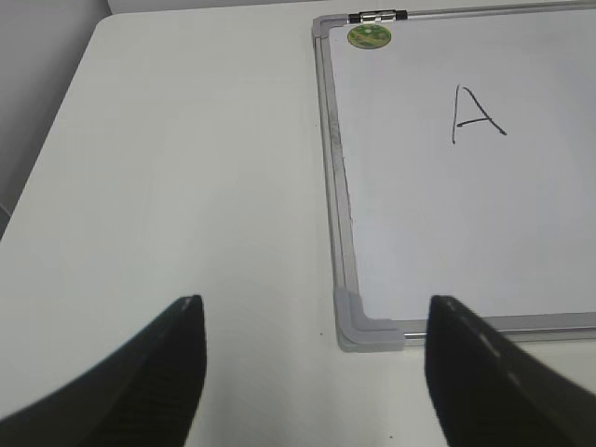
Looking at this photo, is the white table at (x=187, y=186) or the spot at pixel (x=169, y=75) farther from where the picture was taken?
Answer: When the white table at (x=187, y=186) and the spot at pixel (x=169, y=75) are compared by camera distance, the farther is the spot at pixel (x=169, y=75).
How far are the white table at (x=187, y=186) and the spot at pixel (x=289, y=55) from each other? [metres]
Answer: The white table at (x=187, y=186) and the spot at pixel (x=289, y=55) are 0.232 metres apart.
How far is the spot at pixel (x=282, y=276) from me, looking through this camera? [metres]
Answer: Relative to the camera, the spot at pixel (x=282, y=276) sits at a depth of 0.378 metres.
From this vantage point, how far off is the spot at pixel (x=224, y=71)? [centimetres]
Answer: From the lens, the spot at pixel (x=224, y=71) is about 56.1 centimetres away.
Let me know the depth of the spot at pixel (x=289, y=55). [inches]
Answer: The camera sees the spot at pixel (x=289, y=55) at a depth of 22.5 inches.
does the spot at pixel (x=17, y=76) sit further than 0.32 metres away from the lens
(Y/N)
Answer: Y
